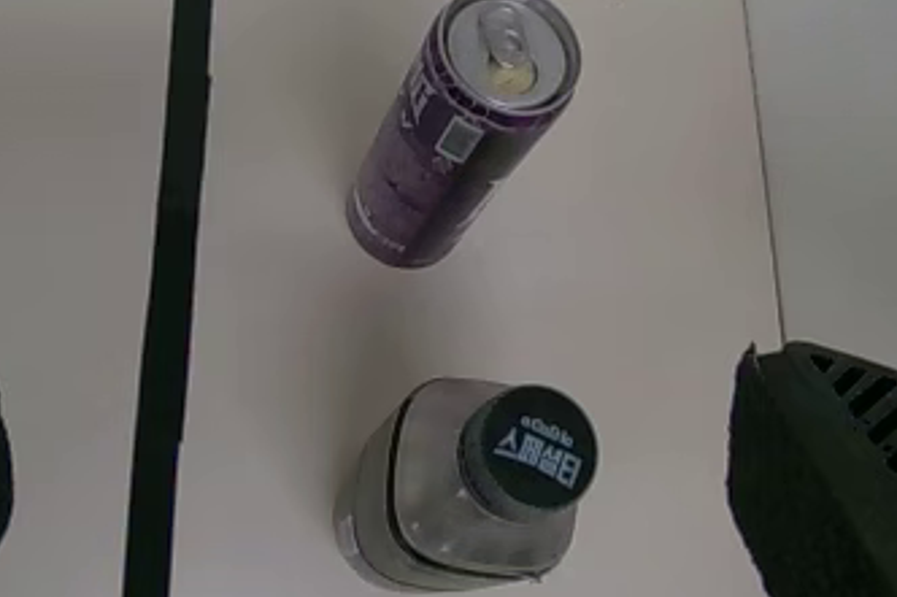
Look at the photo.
**Question:** Width across the black cap, please.
**Answer:** approximately 0.041m

**Question:** From this vantage point, how far off is the bottle at (471, 479)?
**Answer:** approximately 0.319m

**Question:** What's the distance from my viewpoint to the purple can?
**Answer:** approximately 0.377m

